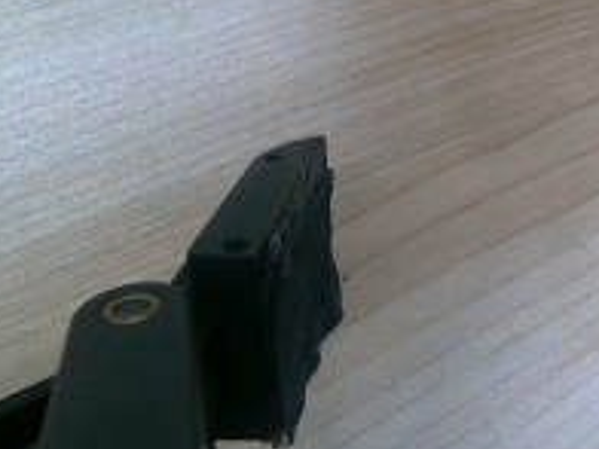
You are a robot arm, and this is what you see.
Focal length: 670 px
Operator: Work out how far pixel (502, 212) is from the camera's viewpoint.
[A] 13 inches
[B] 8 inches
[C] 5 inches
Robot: [C]
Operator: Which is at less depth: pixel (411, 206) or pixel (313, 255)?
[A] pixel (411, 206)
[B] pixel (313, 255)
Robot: [B]
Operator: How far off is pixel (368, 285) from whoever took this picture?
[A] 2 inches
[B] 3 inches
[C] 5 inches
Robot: [C]
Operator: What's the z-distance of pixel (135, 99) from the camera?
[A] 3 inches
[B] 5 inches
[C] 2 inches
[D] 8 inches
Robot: [B]
